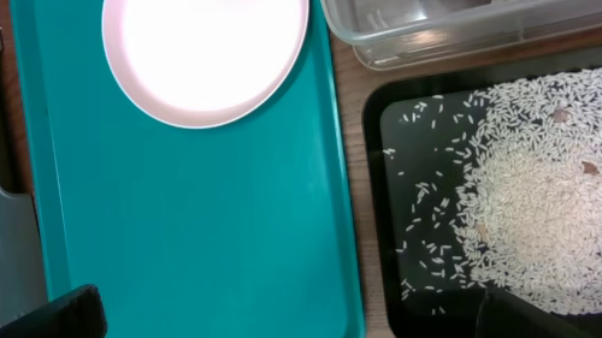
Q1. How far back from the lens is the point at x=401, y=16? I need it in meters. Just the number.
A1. 0.296

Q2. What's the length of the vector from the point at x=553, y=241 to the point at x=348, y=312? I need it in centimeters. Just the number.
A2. 15.8

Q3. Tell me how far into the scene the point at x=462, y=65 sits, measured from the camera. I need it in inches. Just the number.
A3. 11.3

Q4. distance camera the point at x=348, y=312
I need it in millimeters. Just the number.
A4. 317

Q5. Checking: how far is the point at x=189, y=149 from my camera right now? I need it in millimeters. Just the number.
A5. 346

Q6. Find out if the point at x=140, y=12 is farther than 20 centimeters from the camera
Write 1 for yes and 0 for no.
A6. 1

